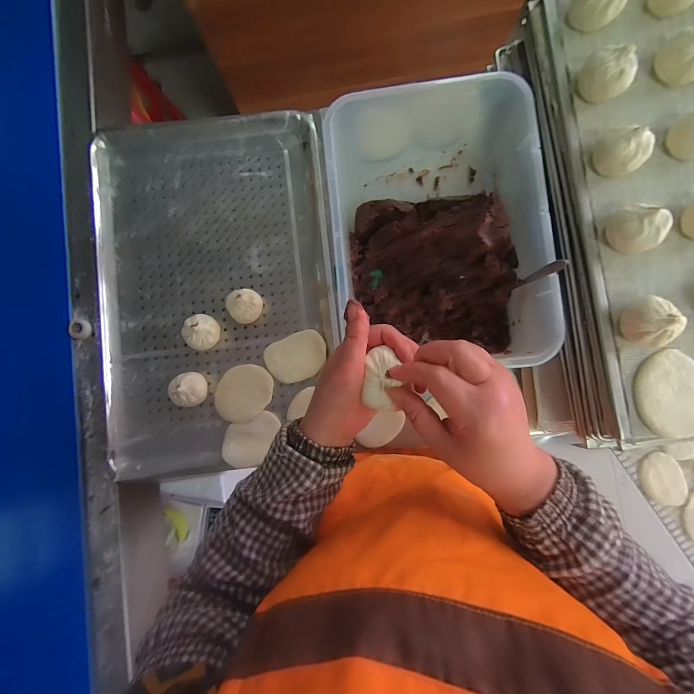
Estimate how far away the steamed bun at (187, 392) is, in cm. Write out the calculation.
Edges: (167, 389), (208, 389)
Real size ≈ 6.6 cm
Size in pixels = 208 - 167 = 41 px
Focal length ≈ 320 px
Distance from the camera = focal length × real size / size in pixels = 320 × 6.6 / 41 = 51.5 cm
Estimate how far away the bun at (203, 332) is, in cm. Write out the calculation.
Edges: (180, 332), (221, 332)
Real size ≈ 6.6 cm
Size in pixels = 221 - 180 = 41 px
Distance from the camera = focal length × real size / size in pixels = 320 × 6.6 / 41 = 51.5 cm
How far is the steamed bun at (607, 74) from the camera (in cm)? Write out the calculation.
Edges: (577, 74), (636, 74)
Real size ≈ 7.1 cm
Size in pixels = 636 - 577 = 59 px
Distance from the camera = focal length × real size / size in pixels = 320 × 7.1 / 59 = 38.5 cm
